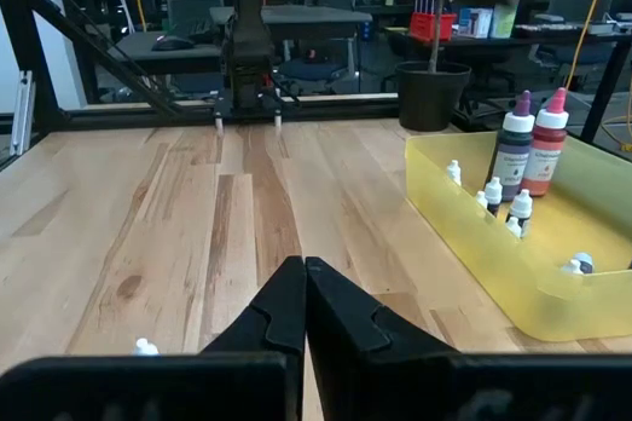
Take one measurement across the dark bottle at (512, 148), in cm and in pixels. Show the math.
Real span ≈ 11.7 cm
Edge pixels: (502, 199), (524, 92)
Span in the image = sqrt((524 - 502)^2 + (199 - 92)^2) = 109 px
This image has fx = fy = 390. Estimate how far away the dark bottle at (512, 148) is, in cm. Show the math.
Depth = focal length * real span / span in the image = 390 * 11.7 / 109 = 41.9 cm
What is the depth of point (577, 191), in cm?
43.4
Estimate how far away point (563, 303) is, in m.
0.25
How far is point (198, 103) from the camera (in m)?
0.80
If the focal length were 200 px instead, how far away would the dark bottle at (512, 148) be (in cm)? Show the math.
Depth = focal length * real span / span in the image = 200 * 11.7 / 109 = 21.5 cm
